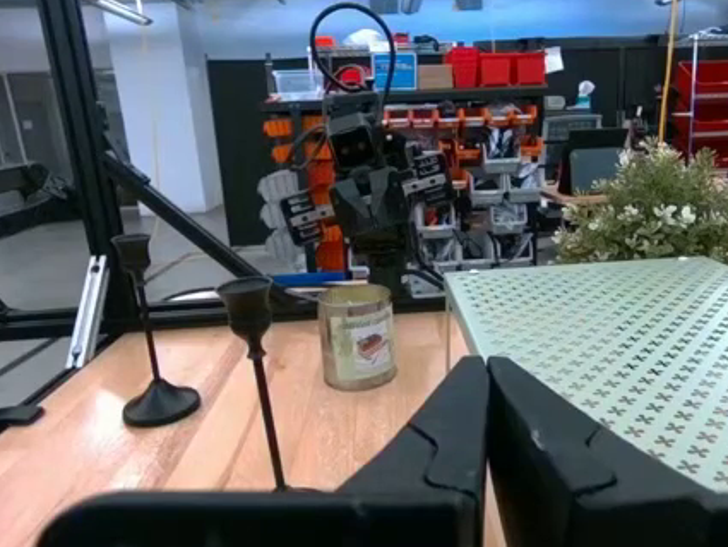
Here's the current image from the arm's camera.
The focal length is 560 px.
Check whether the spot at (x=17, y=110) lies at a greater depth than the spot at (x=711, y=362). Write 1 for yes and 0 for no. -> 1
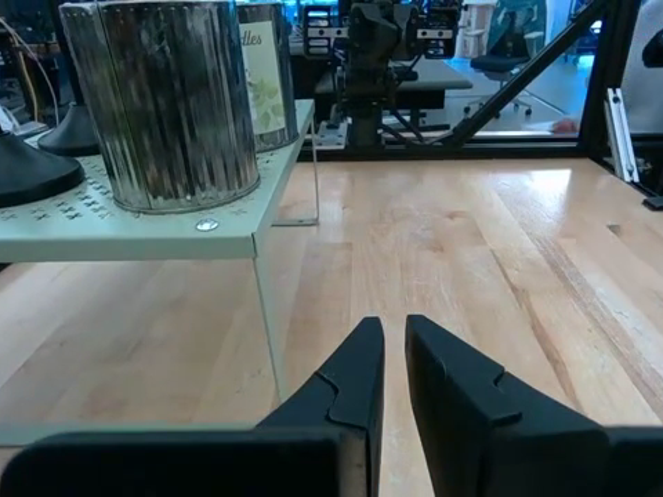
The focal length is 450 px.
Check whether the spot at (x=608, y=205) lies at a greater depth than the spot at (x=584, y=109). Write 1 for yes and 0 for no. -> 0
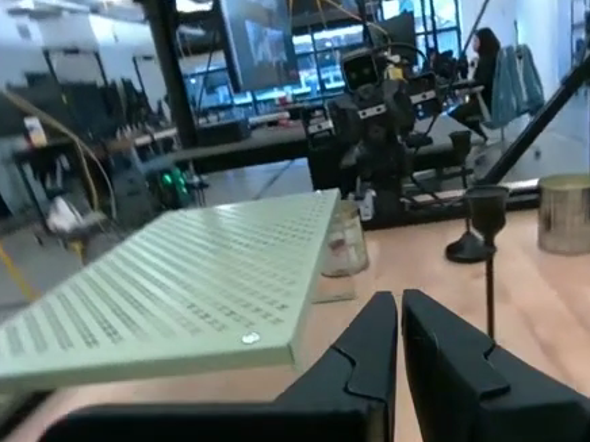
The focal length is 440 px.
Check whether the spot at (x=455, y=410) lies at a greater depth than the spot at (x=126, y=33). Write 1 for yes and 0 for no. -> 0
